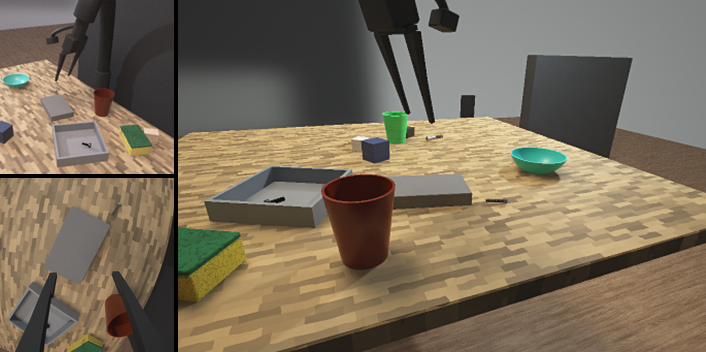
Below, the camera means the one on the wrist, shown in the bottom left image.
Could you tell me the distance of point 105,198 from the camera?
0.782 feet

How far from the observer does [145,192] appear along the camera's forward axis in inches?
9.31

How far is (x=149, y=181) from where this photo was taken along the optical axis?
0.228 meters

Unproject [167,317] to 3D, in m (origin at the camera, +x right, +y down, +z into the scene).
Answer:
(0.410, 0.256, 0.451)

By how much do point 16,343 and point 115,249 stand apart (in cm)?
51.3

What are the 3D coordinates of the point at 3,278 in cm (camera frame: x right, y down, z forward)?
(-23.6, 3.9, 27.1)

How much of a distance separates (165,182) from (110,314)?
38.8 cm

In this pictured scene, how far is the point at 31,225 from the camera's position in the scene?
243 mm

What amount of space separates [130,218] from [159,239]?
10.2 cm

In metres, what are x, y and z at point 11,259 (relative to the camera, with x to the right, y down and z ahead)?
(-0.197, -0.014, 0.259)

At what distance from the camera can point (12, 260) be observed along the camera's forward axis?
26.1cm

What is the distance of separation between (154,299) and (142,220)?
1.742ft

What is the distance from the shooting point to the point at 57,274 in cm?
27.7

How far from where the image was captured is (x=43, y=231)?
249 mm

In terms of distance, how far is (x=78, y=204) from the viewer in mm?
239

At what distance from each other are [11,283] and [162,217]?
45.5 centimetres

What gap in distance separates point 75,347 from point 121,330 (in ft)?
0.588

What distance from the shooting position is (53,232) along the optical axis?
251 millimetres
